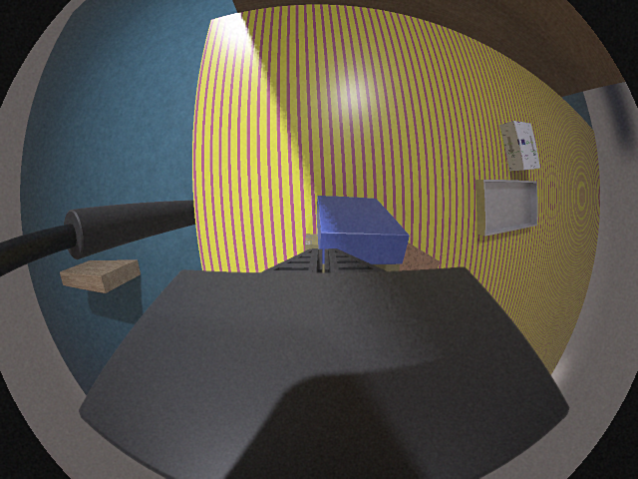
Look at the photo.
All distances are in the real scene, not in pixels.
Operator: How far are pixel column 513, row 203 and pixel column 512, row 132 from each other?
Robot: 4.3 in.
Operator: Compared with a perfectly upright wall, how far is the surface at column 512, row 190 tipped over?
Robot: 90 degrees.
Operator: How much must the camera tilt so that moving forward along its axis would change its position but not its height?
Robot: 79 degrees.
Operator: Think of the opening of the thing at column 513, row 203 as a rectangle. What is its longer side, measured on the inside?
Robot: 5.7 in.
